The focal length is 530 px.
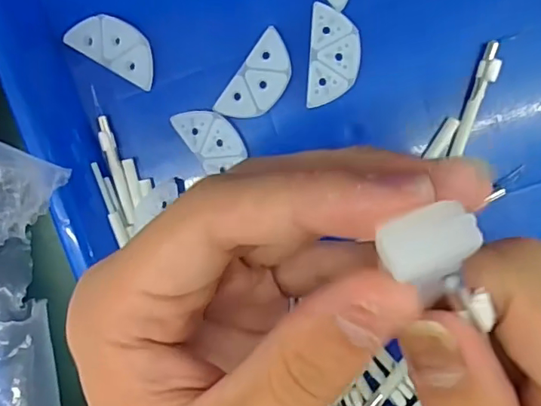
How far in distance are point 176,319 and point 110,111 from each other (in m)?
0.12

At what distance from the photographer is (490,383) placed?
0.12 meters

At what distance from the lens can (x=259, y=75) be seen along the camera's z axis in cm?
21.6

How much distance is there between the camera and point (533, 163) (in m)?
0.22

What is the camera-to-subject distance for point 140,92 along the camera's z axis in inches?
8.75

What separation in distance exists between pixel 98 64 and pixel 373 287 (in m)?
0.16

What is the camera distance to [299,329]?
10.9cm

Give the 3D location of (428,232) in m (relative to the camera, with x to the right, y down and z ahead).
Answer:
(0.028, 0.005, 0.095)

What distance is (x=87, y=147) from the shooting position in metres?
0.22

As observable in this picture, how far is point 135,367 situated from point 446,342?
73 millimetres

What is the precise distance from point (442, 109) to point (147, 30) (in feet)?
0.41

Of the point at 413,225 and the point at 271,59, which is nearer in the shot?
the point at 413,225

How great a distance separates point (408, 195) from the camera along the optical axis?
0.10m

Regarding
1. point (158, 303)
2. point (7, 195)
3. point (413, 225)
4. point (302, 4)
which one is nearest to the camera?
point (413, 225)

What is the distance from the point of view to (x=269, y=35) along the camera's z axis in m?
0.21

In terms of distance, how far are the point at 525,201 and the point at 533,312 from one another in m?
0.12

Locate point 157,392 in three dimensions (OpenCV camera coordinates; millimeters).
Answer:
(-28, 46, 129)

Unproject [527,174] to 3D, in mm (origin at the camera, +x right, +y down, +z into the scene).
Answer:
(105, -12, 220)

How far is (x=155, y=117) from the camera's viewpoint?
8.88 inches

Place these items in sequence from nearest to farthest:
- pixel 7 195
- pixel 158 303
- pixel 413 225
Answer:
1. pixel 413 225
2. pixel 158 303
3. pixel 7 195

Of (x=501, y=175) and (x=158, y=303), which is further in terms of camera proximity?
(x=501, y=175)

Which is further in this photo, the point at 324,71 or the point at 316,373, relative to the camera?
the point at 324,71
